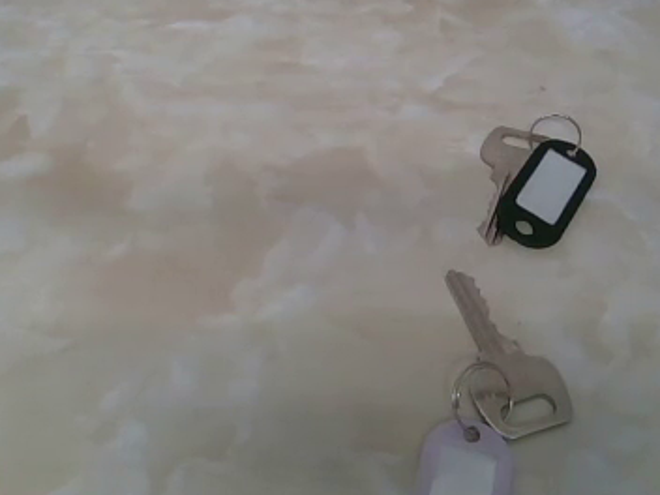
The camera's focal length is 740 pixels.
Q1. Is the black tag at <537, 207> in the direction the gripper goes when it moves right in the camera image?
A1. yes

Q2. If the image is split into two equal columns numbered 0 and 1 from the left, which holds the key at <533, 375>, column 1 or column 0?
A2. column 1

